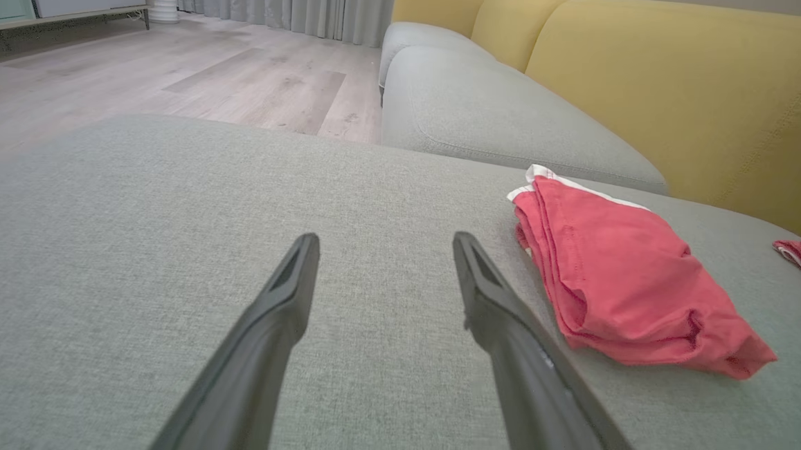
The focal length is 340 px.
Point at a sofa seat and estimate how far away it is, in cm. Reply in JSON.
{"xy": [469, 110], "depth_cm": 70.3}
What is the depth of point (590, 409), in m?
0.056
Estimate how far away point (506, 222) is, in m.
0.313
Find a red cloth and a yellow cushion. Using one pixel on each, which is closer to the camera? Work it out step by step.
Red cloth: pixel (644, 309), depth ≈ 20.7 cm
Yellow cushion: pixel (514, 12), depth ≈ 176.5 cm
Compare the depths: 20.7 < 176.5
Answer: red cloth
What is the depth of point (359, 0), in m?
3.242
